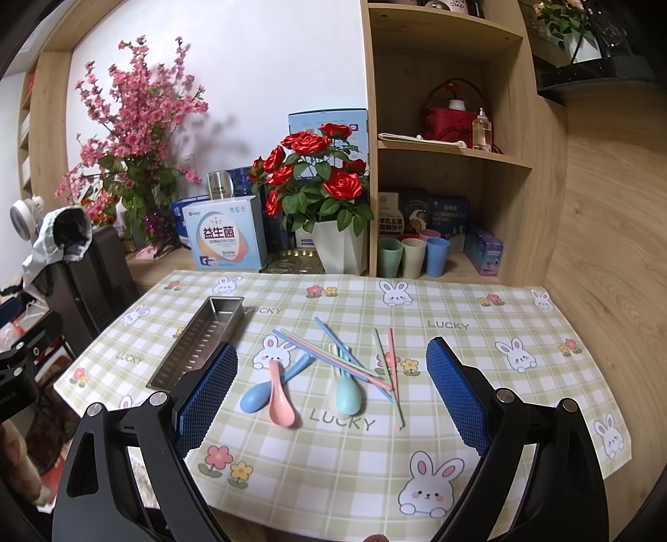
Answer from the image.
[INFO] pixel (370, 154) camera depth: 20.8 inches
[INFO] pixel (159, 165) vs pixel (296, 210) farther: pixel (159, 165)
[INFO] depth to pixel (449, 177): 32.2 inches
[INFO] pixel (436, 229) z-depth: 33.5 inches
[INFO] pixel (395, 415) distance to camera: 12.9 inches
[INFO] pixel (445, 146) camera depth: 18.3 inches
